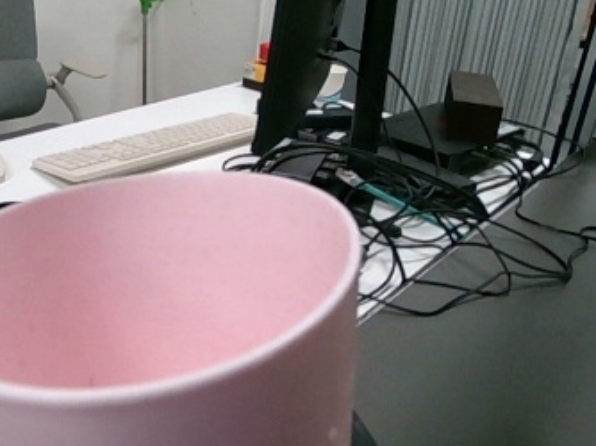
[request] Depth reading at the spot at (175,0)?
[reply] 2490 mm
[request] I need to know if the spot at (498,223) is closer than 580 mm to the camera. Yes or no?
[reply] no
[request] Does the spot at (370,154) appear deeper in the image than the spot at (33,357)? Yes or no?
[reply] yes
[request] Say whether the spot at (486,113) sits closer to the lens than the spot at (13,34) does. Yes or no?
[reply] yes
